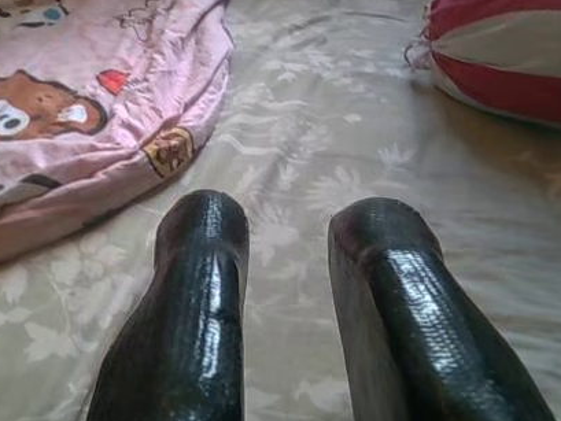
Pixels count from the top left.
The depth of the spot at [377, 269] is 78 millimetres.
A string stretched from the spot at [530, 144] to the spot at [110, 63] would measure 580 millimetres.
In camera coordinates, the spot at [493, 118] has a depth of 757 millimetres.
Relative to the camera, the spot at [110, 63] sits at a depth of 779 millimetres.
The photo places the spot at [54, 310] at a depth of 478 millimetres.
